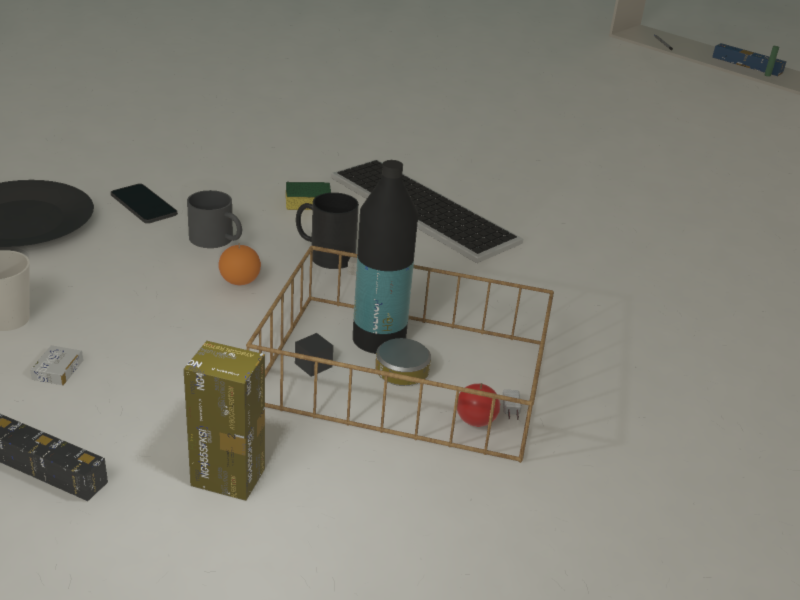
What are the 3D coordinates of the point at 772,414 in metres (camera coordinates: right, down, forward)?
(0.573, 0.176, 1.449)

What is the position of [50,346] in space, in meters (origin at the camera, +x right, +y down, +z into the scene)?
(-0.527, 0.070, 1.420)

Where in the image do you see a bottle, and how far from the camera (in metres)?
[384,261], 1.408 metres

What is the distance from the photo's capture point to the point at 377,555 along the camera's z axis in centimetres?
115.3

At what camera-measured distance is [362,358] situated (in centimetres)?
148.8

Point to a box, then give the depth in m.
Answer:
(225, 419), 1.146 m

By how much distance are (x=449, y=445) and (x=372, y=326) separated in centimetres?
24.8

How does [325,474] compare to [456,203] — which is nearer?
[325,474]

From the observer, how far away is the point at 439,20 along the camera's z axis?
10.013 ft

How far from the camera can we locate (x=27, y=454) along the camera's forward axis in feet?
3.930

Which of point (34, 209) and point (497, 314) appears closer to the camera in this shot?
point (497, 314)

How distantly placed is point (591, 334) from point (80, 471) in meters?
0.851

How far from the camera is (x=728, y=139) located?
238.1cm

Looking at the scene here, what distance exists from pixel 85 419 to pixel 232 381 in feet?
1.076

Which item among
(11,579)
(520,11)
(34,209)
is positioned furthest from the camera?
(520,11)

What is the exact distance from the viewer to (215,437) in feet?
3.829

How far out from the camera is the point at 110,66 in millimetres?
2478

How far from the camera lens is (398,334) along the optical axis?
4.900ft

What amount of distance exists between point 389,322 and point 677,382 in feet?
1.538
